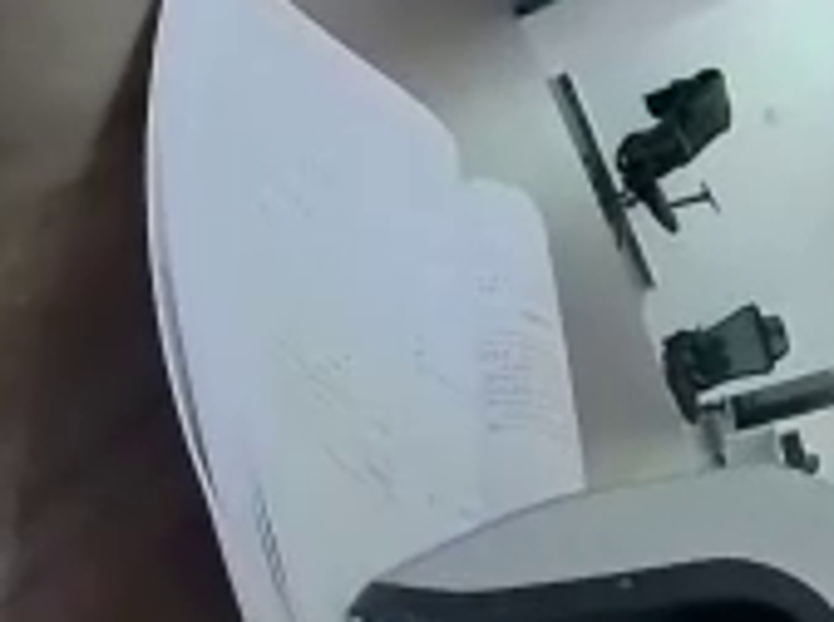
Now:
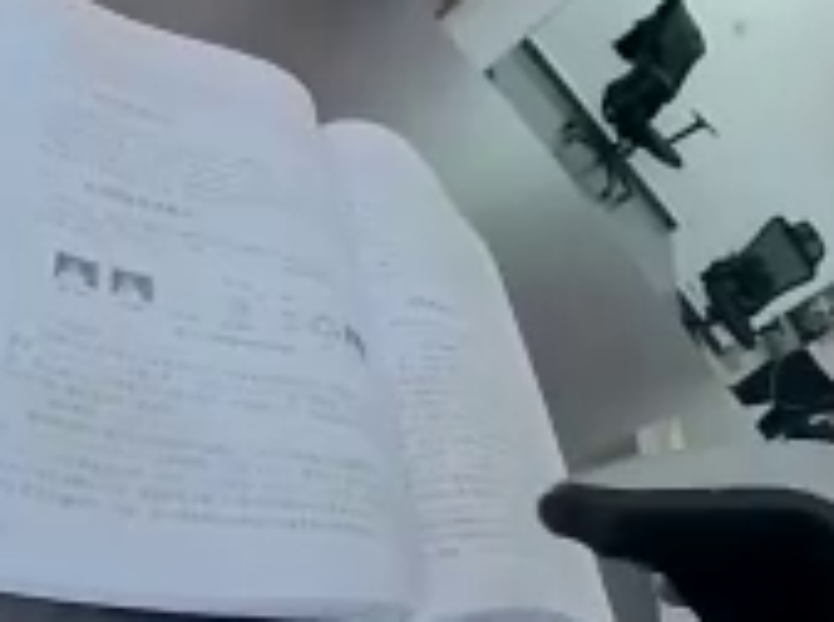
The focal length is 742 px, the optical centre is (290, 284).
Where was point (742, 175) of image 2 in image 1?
[731, 256]
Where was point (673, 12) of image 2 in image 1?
[711, 82]
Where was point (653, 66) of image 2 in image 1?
[677, 129]
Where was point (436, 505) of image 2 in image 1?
hidden
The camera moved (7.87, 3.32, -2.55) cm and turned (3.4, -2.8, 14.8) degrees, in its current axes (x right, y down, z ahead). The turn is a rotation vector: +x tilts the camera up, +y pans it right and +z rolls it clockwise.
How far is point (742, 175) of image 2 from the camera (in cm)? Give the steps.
In image 1: (731, 256)
Lens distortion: too large to triangulate
Depth ≈ 477.4 cm
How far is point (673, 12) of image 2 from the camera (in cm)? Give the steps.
In image 1: (711, 82)
Lens distortion: too large to triangulate
Depth ≈ 437.5 cm
